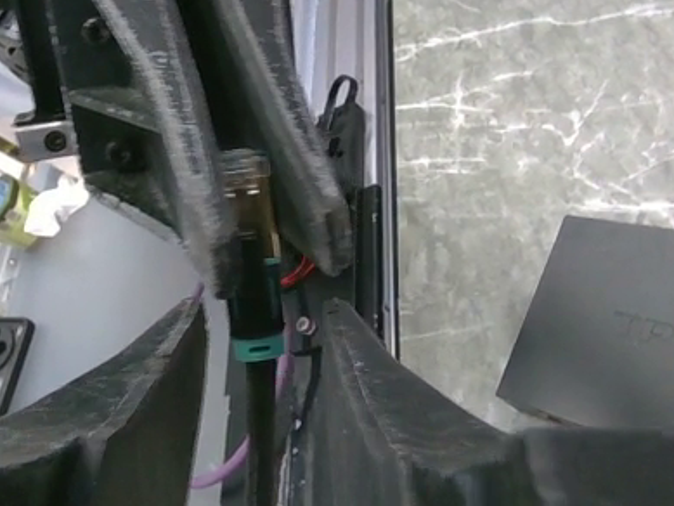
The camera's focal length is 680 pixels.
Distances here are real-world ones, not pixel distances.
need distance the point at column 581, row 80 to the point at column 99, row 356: About 45.1 centimetres.
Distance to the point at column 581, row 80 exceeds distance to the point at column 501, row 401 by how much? About 5.8 centimetres.
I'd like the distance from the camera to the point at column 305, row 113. About 12.3 centimetres.
